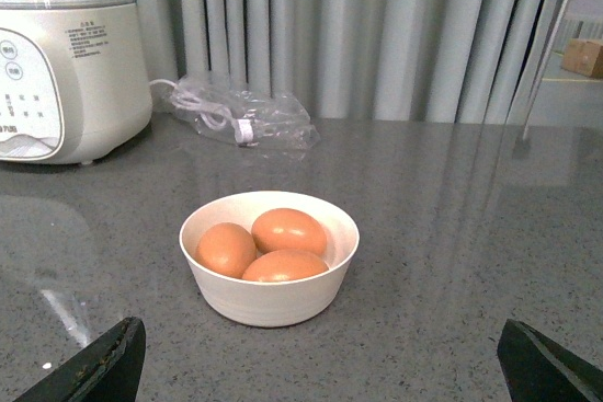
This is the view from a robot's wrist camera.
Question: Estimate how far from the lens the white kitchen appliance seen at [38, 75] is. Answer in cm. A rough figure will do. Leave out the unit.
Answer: 42

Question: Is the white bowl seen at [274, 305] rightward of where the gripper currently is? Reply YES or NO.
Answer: NO.

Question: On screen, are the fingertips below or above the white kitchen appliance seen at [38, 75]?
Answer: Below.

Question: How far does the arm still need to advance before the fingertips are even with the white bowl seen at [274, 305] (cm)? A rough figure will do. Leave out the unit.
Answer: 13

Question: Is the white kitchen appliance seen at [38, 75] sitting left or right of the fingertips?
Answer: left

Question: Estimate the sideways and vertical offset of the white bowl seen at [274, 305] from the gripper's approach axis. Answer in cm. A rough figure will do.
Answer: left 1, down 10

